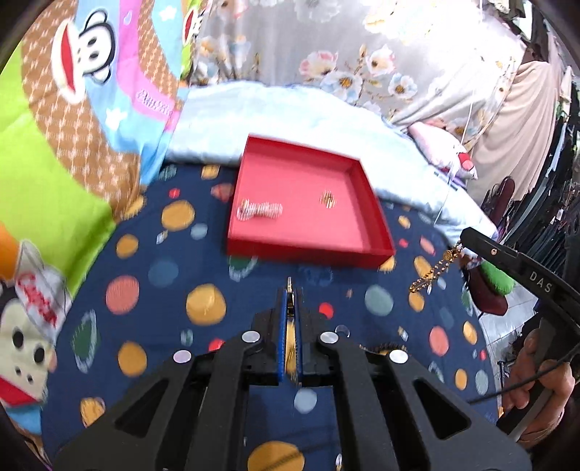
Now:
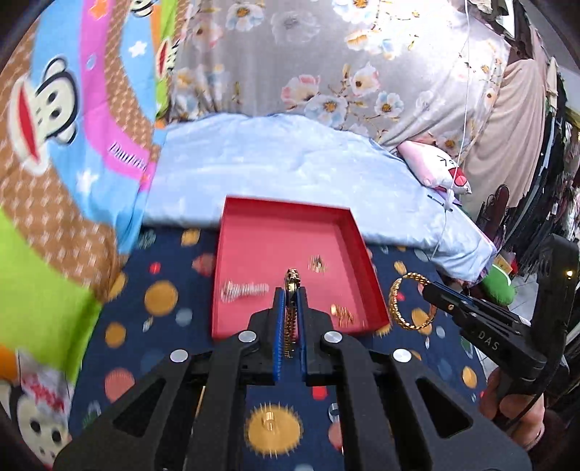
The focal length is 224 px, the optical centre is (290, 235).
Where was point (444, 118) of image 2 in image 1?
[456, 105]
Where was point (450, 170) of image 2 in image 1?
[457, 154]
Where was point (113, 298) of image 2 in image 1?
[130, 217]
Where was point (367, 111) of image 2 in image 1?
[381, 90]
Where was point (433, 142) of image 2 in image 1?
[444, 127]
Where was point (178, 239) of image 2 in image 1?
[199, 172]
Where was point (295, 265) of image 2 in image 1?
[307, 198]
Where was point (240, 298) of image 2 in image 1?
[255, 217]
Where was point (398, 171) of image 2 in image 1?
[408, 149]
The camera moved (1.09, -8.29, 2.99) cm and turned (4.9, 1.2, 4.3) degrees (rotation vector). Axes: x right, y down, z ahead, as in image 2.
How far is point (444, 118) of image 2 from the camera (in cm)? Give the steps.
Same point in image 1: (456, 105)
Lens distortion: too large to triangulate
Depth by eye: about 89.3 cm
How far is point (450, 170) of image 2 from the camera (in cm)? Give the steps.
Same point in image 1: (457, 154)
Lens distortion: too large to triangulate
Depth by eye: about 87.8 cm
